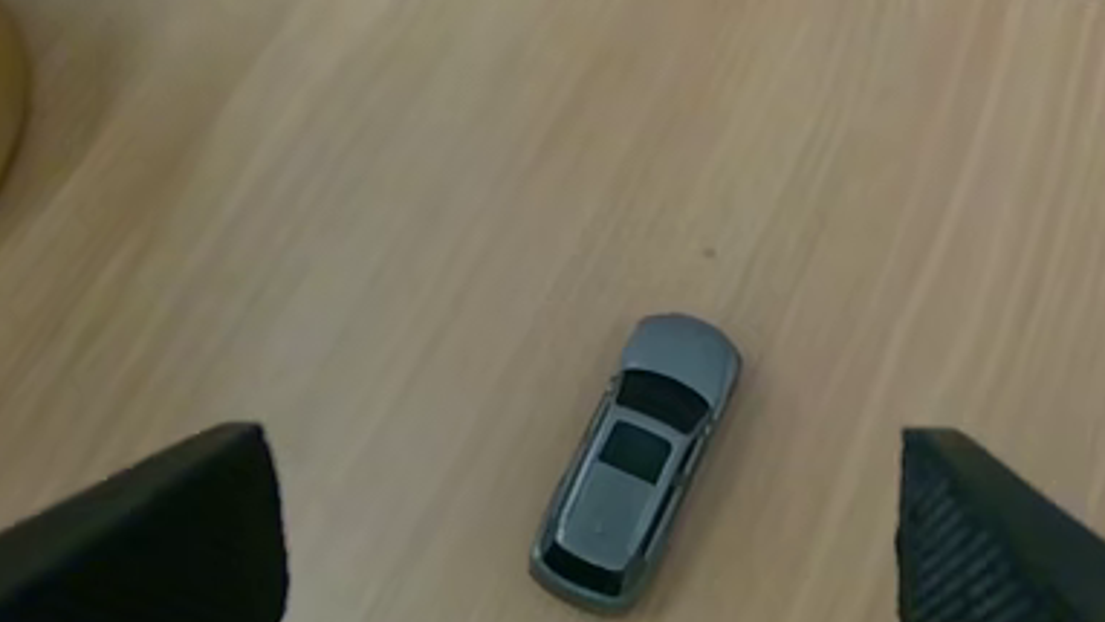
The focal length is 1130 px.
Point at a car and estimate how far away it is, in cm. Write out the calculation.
Position in the image: (623, 490)
Edge pixels: (570, 601), (704, 322)
Size in the image = sqrt((704 - 570)^2 + (601 - 322)^2) = 310 px
Actual size ≈ 6.6 cm
Distance from the camera = focal length * actual size / size in the image = 1130 * 6.6 / 310 = 24.1 cm
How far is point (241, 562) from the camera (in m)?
0.105
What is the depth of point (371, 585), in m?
0.247
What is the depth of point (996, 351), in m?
0.272
